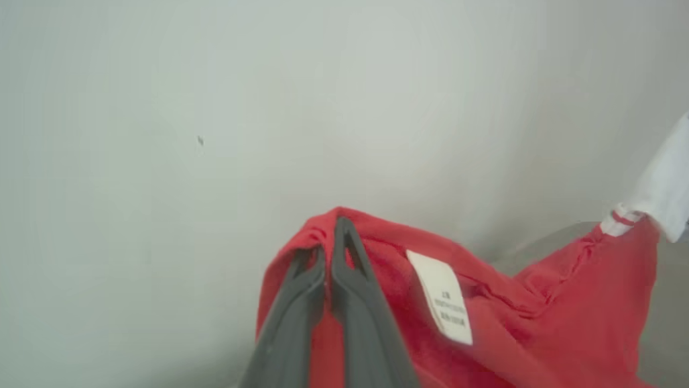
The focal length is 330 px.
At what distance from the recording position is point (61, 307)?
0.972 feet

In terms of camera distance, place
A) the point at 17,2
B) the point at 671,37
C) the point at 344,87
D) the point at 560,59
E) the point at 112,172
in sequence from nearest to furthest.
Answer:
the point at 17,2, the point at 112,172, the point at 344,87, the point at 560,59, the point at 671,37

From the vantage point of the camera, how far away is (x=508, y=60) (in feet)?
1.60

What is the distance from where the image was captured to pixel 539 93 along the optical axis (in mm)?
558

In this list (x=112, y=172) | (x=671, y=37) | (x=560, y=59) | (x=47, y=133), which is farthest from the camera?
(x=671, y=37)

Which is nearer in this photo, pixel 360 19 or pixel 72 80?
pixel 72 80

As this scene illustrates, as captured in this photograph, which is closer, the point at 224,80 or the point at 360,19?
the point at 224,80

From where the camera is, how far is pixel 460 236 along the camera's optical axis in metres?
0.62

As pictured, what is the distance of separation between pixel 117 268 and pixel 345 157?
0.929ft

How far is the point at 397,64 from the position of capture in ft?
1.29

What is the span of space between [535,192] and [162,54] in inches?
27.69

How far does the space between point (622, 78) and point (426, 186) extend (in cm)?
50.9

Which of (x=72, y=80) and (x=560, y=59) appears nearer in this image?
(x=72, y=80)

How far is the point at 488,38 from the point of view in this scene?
1.475 feet

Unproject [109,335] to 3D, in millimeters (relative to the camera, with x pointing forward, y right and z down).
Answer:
(334, -268, 161)

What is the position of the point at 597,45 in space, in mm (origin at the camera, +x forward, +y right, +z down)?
(581, 434, -255)

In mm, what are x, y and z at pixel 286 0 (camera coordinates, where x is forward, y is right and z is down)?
(303, -53, -177)

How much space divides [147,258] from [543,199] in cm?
76.0

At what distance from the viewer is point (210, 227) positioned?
0.35 metres

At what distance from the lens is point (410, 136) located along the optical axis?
0.45 metres

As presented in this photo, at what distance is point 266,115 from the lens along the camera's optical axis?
33.5cm

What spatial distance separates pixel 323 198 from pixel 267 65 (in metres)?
0.17

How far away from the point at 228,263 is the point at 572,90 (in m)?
0.65
